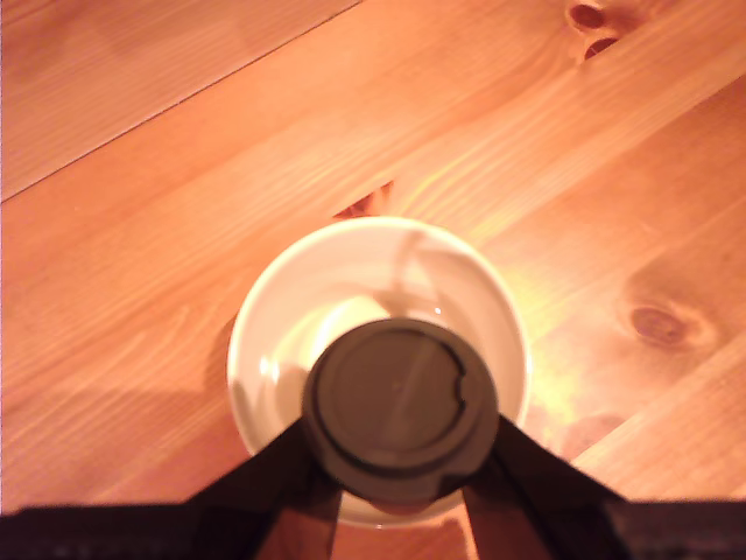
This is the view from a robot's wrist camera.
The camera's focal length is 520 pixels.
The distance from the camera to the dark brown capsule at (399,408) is 8.8cm.
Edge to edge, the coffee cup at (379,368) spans 3.3cm.
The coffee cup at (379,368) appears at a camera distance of 9.2cm.
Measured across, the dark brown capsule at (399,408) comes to 3.3cm.
